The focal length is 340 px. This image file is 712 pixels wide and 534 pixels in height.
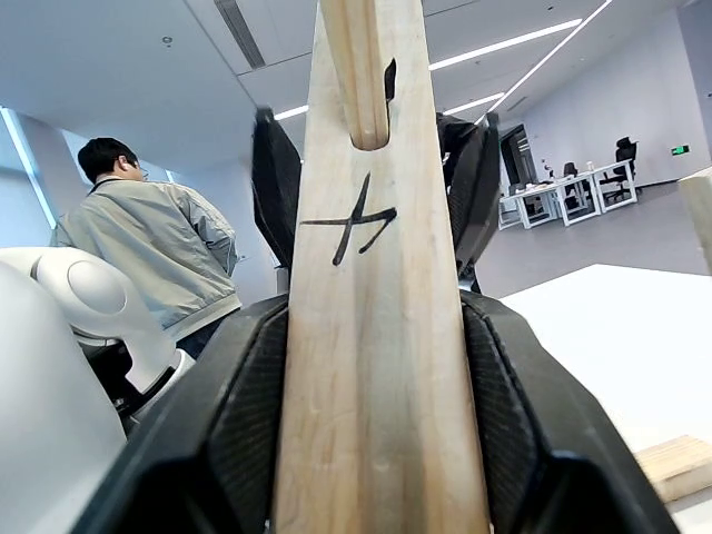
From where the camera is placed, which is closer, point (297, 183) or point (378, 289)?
point (378, 289)

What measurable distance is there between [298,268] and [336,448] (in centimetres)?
4.3

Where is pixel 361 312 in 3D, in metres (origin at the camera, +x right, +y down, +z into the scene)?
(-0.002, 0.007, 0.080)

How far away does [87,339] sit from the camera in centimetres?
24.6

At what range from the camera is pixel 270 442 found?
6.9cm

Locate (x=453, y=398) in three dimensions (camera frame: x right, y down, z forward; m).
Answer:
(0.018, 0.024, 0.071)

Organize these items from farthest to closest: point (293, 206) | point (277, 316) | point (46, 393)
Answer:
point (46, 393), point (293, 206), point (277, 316)

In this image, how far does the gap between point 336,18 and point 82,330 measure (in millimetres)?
277

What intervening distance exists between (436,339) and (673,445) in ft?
1.09

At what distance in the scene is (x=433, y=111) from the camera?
0.10 meters

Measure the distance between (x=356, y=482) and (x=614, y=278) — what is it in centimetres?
79.7

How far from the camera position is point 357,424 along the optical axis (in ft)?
0.23

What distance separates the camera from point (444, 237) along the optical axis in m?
0.09

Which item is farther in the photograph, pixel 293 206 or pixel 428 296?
pixel 293 206

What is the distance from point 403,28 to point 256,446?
0.13m

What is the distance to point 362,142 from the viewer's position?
0.10m

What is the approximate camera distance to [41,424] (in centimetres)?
19.2

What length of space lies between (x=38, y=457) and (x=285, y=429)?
214 mm

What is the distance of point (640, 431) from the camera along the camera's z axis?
316 mm

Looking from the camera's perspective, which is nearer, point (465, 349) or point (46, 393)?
point (465, 349)

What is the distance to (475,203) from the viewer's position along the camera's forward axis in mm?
97

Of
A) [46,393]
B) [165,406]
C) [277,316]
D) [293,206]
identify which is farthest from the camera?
[46,393]

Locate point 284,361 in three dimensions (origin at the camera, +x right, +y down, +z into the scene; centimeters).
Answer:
(-2.0, 1.8, 7.8)
